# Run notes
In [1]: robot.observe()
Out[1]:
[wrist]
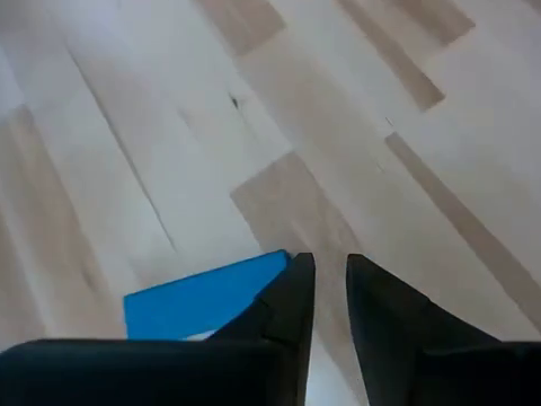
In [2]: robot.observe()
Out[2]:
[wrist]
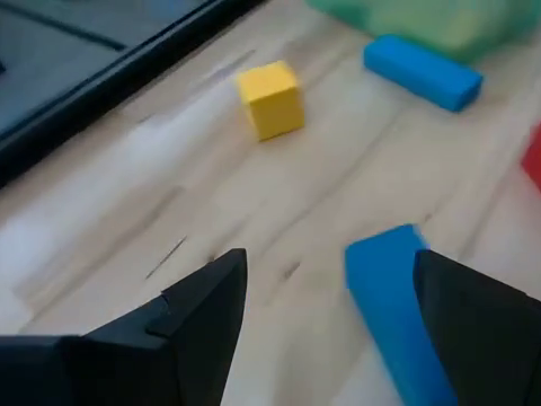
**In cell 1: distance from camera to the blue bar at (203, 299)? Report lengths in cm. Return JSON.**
{"estimate_cm": 18.8}

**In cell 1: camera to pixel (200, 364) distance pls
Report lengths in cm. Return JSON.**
{"estimate_cm": 3.5}

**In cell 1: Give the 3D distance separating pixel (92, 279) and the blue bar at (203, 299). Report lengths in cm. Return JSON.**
{"estimate_cm": 7.8}

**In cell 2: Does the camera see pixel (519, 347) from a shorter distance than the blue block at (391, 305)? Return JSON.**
{"estimate": true}

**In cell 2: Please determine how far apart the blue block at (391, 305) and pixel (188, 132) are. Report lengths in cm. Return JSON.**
{"estimate_cm": 16.9}

